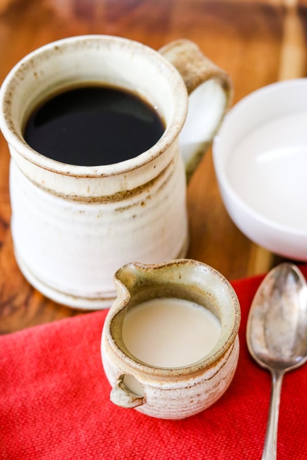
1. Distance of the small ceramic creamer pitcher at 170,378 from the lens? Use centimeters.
36.4cm
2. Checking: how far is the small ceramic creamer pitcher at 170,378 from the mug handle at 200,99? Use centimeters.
16.8cm
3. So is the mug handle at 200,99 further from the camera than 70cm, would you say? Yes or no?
No
